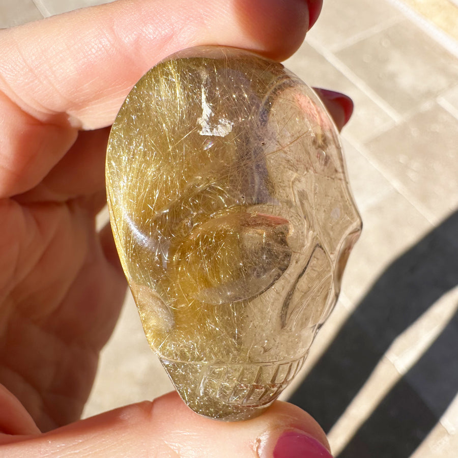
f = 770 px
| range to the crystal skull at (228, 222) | 134 mm |
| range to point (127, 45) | 163 mm |
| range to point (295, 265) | 137 mm |
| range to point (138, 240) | 134 mm |
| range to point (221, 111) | 135 mm |
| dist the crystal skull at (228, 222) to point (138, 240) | 16 mm |
